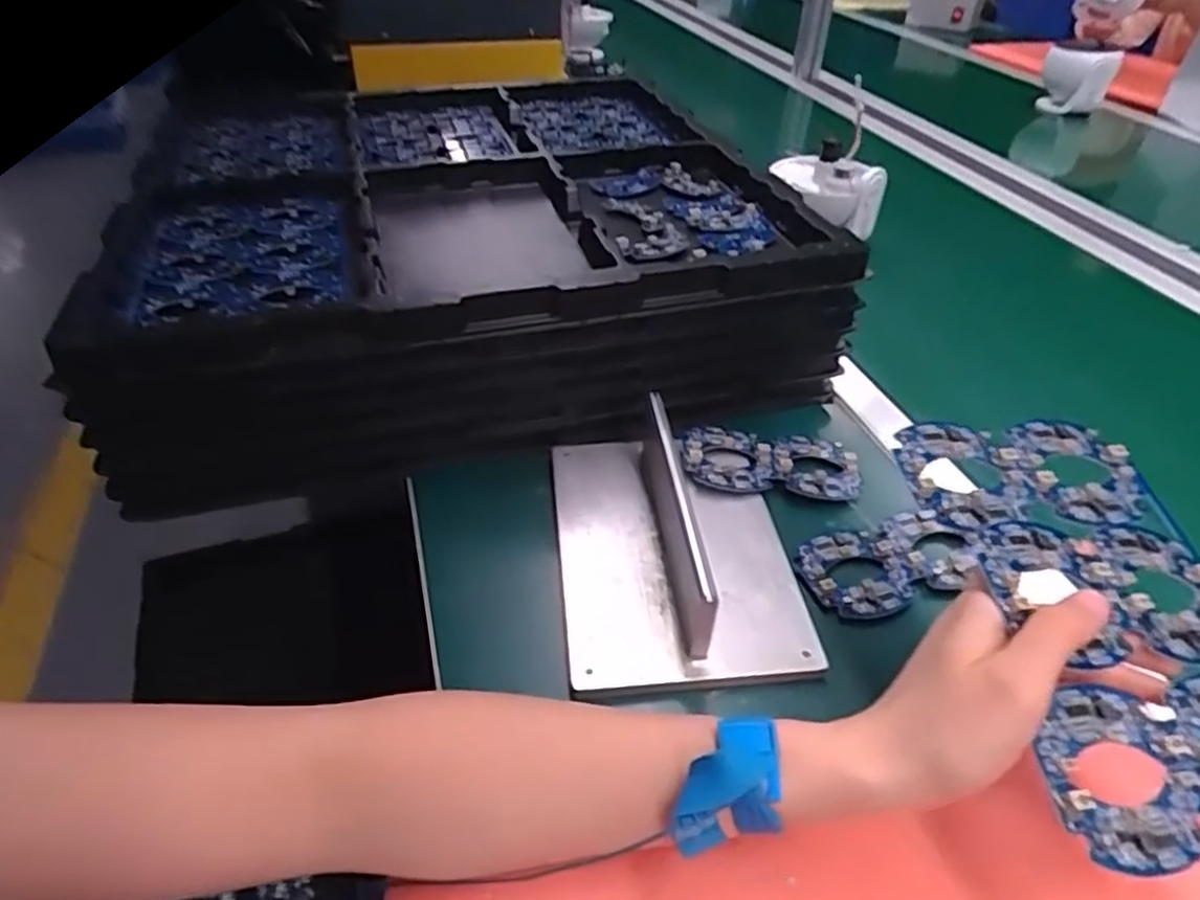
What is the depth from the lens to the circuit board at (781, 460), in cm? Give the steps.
Edges: (679, 455), (860, 475)
True span across the line of sight ≈ 13.0 cm
Span in pixels = √((860 - 679)² + (475 - 455)²) = 182 px
Focal length ≈ 730 px
Distance from the camera = focal length × true span / span in pixels = 730 × 13.0 / 182 = 52.1 cm
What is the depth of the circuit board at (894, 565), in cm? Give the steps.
Edges: (798, 578), (973, 532)
True span across the line of sight ≈ 11.4 cm
Span in pixels = √((973 - 798)² + (578 - 532)²) = 181 px
Distance from the camera = focal length × true span / span in pixels = 730 × 11.4 / 181 = 46.0 cm
